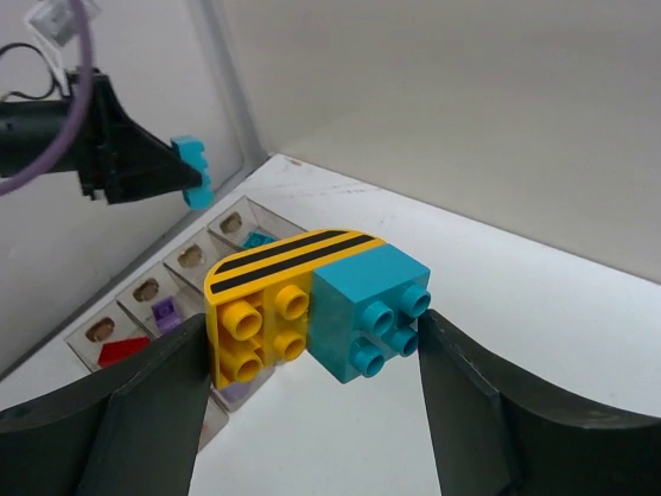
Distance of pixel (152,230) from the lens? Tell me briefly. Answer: The estimated depth of pixel (152,230) from the camera is 87.6 cm.
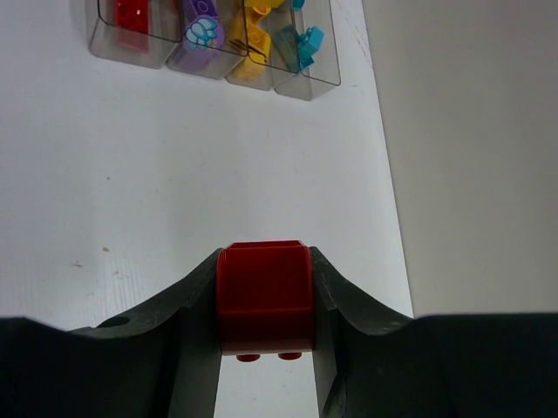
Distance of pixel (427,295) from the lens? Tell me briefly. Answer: The estimated depth of pixel (427,295) from the camera is 59.2 cm.
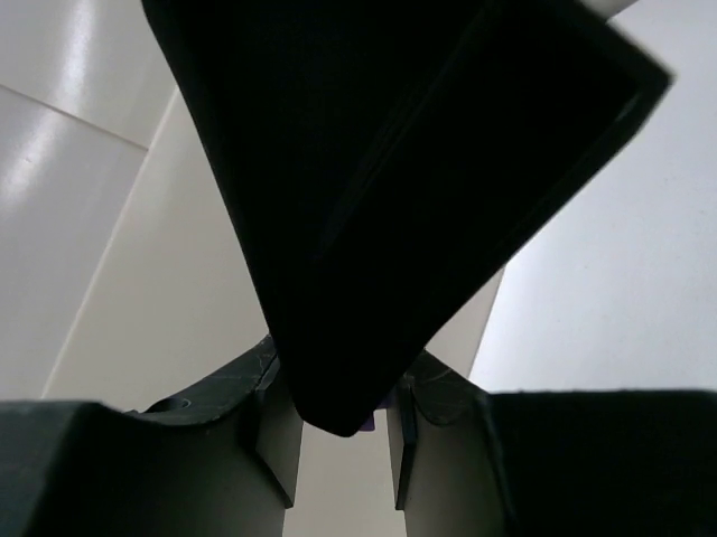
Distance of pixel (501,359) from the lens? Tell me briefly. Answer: The estimated depth of pixel (501,359) from the camera is 63.1 cm.
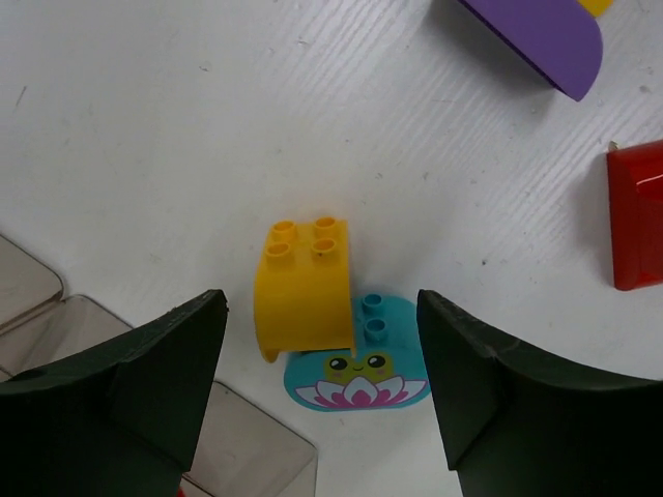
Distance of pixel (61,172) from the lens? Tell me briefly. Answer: The estimated depth of pixel (61,172) from the camera is 18.1 cm.
